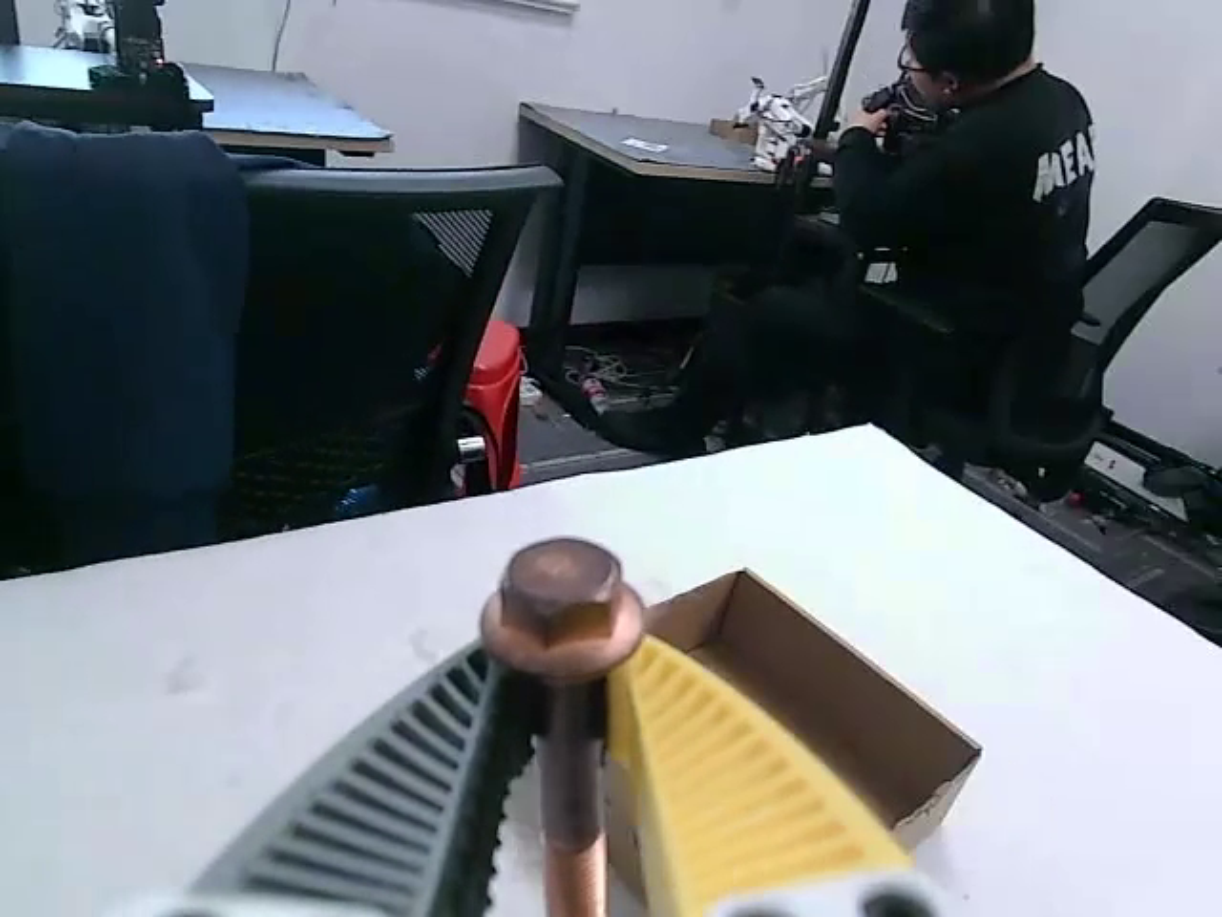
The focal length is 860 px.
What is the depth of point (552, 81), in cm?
258.1
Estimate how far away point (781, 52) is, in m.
2.921
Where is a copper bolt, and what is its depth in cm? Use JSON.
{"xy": [562, 621], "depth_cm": 11.5}
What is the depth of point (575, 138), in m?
2.433
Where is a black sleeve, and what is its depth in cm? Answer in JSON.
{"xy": [923, 182], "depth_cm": 165.5}
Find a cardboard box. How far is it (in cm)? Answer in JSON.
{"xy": [888, 746], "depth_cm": 50.7}
